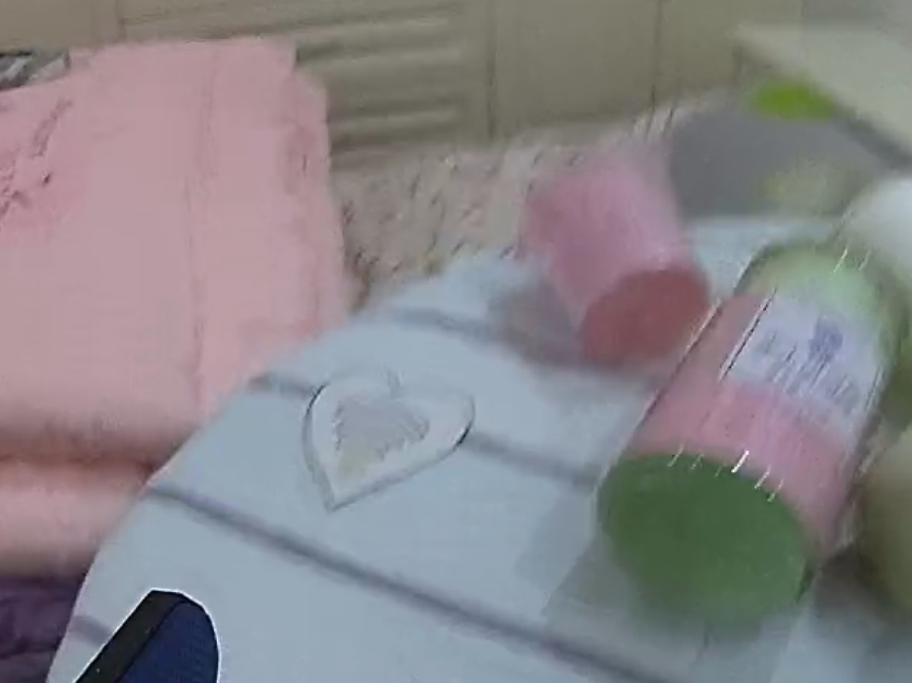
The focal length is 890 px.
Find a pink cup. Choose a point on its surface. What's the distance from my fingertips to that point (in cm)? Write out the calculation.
Where the fingertips would meet: at (576, 573), depth ≈ 13.1 cm
Pink cup: at (601, 230), depth ≈ 33.7 cm
Ahead = object depth - fingertip depth = 33.7 - 13.1 = 20.6 cm
Right of the fingertips ≈ 0.9 cm
Down from the fingertips ≈ -7.7 cm
Distance = √(ahead² + right² + down²) = √(20.6² + 0.9² + (-7.7)²) = 22.0 cm
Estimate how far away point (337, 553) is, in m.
0.265
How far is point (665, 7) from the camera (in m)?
1.945
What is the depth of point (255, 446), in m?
0.302
